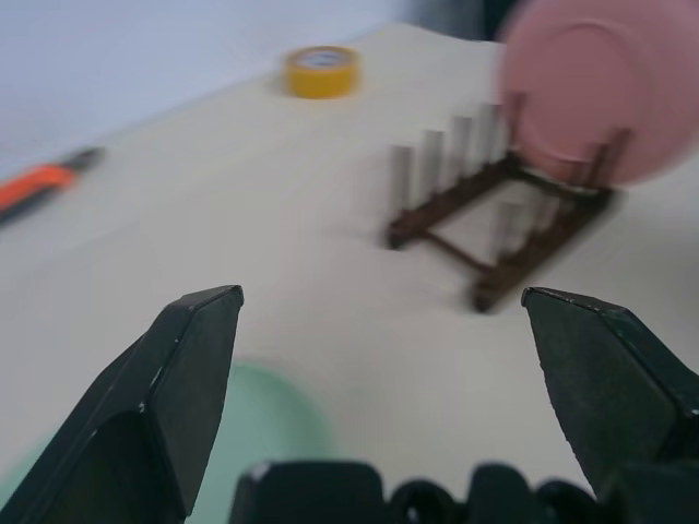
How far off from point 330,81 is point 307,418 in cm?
45.6

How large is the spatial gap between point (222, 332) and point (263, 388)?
197 mm

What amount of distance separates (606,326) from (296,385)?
0.738ft

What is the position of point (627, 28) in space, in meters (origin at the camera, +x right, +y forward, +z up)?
(0.204, 0.308, 0.172)

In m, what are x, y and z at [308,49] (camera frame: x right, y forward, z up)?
(-0.057, 0.616, 0.311)

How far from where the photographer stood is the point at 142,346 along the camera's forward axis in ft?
0.226

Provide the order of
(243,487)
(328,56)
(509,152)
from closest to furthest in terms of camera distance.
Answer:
(243,487) < (509,152) < (328,56)

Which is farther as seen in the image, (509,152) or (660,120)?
(509,152)

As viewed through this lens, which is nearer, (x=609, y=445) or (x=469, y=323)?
(x=609, y=445)

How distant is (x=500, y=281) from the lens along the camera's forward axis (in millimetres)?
317

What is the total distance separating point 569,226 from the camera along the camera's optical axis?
0.361m

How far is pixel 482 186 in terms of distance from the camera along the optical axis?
1.343 feet

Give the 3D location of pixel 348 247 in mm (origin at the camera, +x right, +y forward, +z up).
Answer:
(1, 373, 15)

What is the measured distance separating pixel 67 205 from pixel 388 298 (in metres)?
0.348

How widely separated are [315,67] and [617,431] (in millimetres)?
589

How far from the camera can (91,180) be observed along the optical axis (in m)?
0.468

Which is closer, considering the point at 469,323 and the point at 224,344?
the point at 224,344

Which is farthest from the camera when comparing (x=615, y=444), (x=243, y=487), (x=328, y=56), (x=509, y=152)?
(x=328, y=56)

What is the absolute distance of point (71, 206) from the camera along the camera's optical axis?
17.16 inches

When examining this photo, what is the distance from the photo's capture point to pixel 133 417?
59mm

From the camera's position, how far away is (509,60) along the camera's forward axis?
0.379 metres

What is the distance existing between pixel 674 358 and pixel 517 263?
0.274m

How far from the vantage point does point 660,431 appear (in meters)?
0.063
